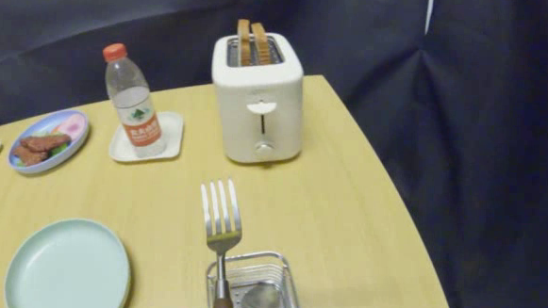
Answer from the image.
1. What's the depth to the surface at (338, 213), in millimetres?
403 mm
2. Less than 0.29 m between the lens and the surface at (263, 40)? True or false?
false
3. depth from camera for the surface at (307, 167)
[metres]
0.477 m
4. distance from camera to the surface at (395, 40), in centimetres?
78.6 cm
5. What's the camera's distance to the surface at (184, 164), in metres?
0.490 m
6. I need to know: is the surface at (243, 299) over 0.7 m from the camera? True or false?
false
